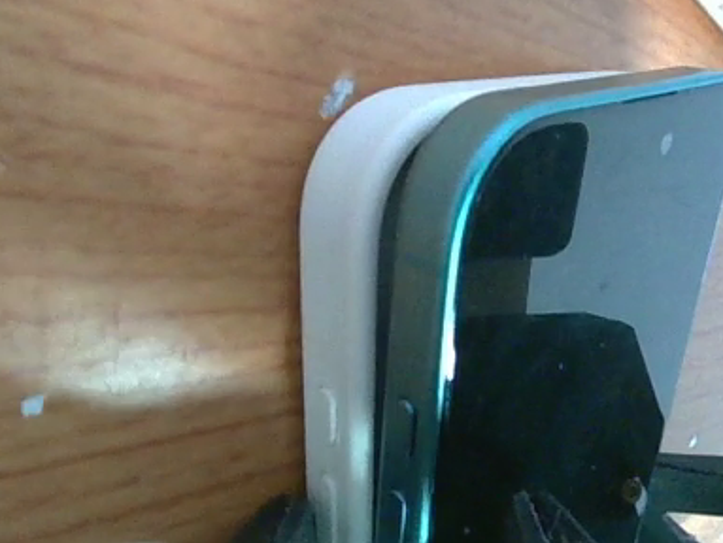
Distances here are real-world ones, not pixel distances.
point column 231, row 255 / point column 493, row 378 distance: 3.2 centimetres
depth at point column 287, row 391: 9.0 centimetres
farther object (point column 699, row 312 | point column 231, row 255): point column 699, row 312
